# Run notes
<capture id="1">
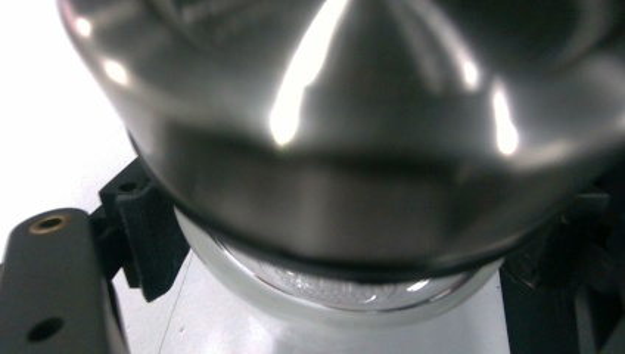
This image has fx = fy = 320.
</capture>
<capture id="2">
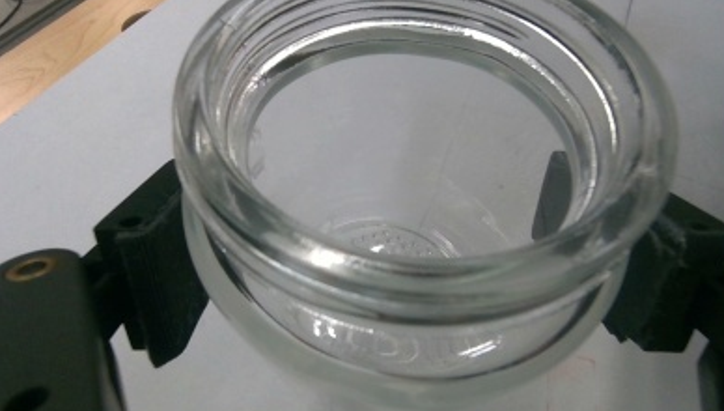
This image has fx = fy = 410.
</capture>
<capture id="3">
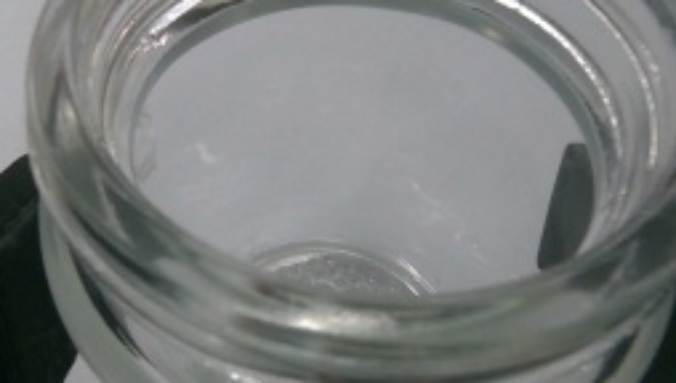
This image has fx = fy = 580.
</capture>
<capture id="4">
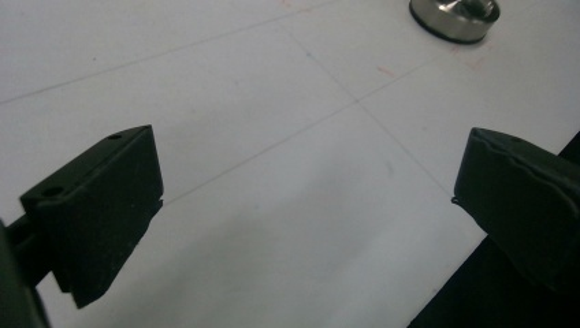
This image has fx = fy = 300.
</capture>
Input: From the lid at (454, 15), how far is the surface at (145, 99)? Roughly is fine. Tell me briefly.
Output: Approximately 24 centimetres.
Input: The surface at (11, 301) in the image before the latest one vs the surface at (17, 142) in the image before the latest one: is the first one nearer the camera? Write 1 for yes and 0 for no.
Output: 1
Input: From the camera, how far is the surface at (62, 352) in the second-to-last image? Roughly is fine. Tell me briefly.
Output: It's roughly 8 centimetres from the lens.
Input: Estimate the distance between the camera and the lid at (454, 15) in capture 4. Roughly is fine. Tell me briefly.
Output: 24 centimetres, roughly.
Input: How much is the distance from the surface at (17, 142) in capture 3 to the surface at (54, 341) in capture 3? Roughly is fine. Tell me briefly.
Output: They're about 12 centimetres apart.
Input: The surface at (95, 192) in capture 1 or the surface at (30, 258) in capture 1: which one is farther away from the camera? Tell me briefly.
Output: Looks like the surface at (95, 192) in capture 1.
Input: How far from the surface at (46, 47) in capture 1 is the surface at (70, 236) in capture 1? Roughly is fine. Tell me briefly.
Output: I get 32 centimetres.
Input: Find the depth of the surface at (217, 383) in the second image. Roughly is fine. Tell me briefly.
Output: About 20 centimetres from the camera.
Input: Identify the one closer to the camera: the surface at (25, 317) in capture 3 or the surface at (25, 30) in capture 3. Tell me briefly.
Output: The surface at (25, 317) in capture 3 sits closer.
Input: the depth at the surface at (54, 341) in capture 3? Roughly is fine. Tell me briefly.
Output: Roughly 8 centimetres from the viewpoint.
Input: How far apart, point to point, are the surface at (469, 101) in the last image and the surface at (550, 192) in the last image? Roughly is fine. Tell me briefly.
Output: It comes to 18 centimetres.
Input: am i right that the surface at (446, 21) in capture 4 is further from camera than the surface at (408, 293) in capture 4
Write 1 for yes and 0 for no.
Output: 1
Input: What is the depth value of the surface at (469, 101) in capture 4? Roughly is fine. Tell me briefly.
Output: 22 centimetres.
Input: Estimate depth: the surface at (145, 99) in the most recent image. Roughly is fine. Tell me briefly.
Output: About 16 centimetres.
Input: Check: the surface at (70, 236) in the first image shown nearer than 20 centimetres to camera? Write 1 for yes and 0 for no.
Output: 1
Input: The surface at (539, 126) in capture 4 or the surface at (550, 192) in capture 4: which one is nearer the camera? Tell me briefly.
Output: Pretty sure it's the surface at (550, 192) in capture 4.
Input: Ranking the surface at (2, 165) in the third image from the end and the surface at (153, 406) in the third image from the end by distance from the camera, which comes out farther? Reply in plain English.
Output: The surface at (2, 165) in the third image from the end.
